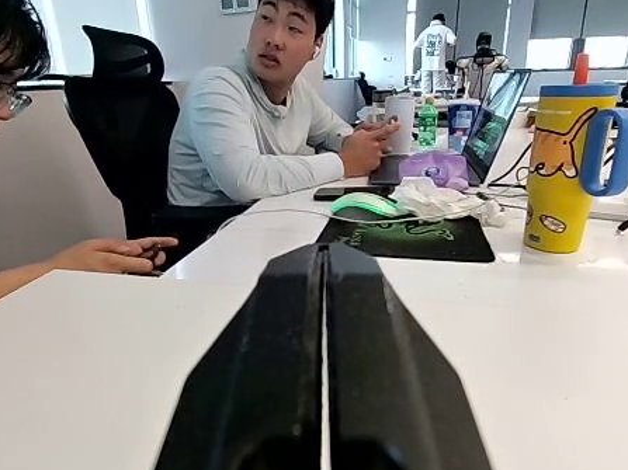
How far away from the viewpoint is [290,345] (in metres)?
0.063

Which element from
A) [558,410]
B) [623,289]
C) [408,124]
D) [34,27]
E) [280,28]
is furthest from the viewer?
[408,124]

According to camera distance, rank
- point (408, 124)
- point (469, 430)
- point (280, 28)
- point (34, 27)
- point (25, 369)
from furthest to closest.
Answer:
point (408, 124)
point (280, 28)
point (34, 27)
point (25, 369)
point (469, 430)

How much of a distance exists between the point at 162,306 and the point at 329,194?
460 millimetres

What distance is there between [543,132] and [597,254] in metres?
0.175

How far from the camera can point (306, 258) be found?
8.4 cm

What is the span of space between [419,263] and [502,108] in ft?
2.078

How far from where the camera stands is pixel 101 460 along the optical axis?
0.265 m

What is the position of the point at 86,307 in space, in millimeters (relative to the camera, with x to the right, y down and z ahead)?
(-236, 76, 447)

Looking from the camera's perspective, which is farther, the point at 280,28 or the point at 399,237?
the point at 280,28

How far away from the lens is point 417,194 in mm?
694

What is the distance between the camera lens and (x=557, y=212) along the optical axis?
1.758ft

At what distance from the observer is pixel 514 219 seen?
0.689 metres

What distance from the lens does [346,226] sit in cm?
67.7

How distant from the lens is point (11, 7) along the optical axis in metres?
0.505

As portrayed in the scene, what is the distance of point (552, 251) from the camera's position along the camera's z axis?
554 millimetres

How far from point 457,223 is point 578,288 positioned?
0.229 metres

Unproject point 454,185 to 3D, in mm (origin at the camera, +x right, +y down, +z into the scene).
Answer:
(248, -87, 746)

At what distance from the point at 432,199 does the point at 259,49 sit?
0.584 meters

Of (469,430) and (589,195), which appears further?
(589,195)

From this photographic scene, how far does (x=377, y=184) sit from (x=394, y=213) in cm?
24.6

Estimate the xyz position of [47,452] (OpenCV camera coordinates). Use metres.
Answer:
(-0.168, 0.137, 0.272)
